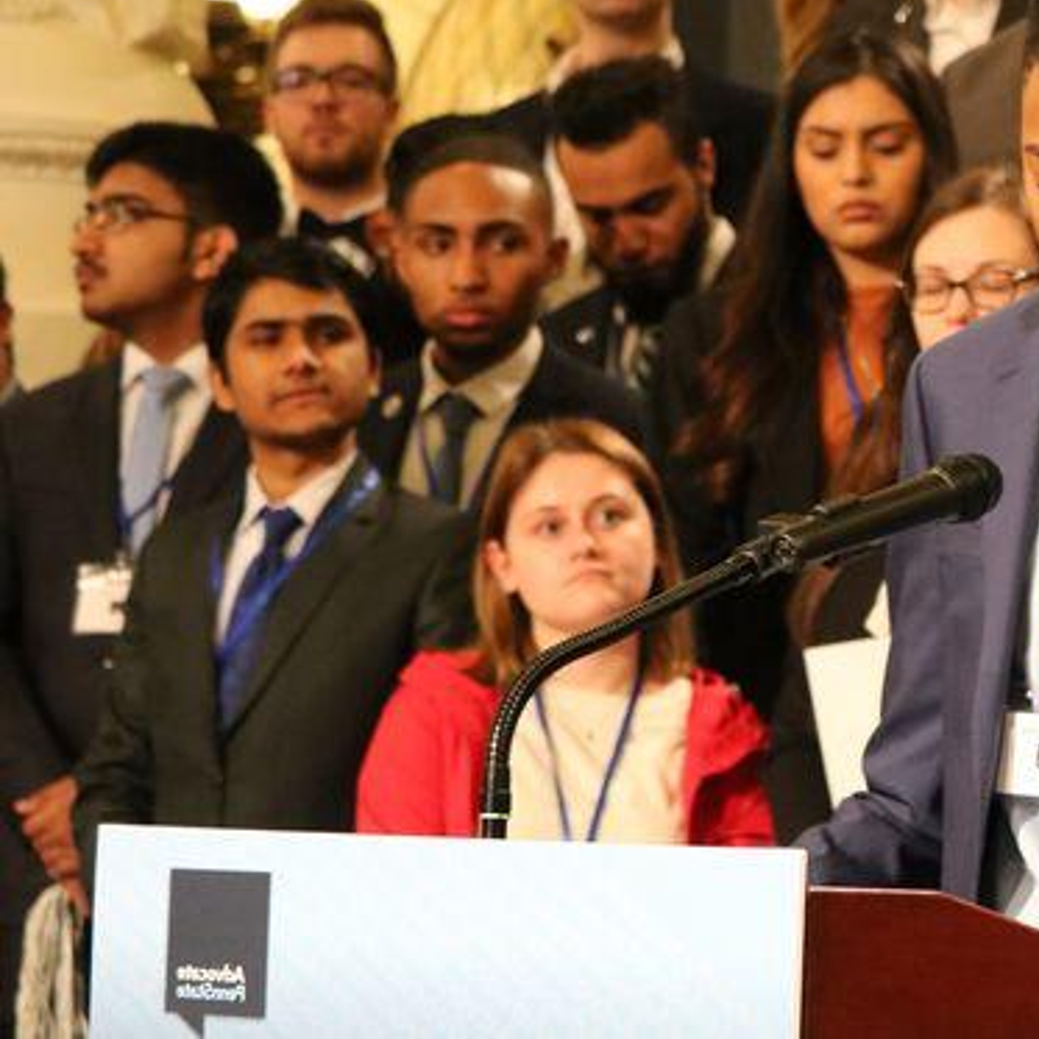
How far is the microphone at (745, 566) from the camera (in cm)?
439.1
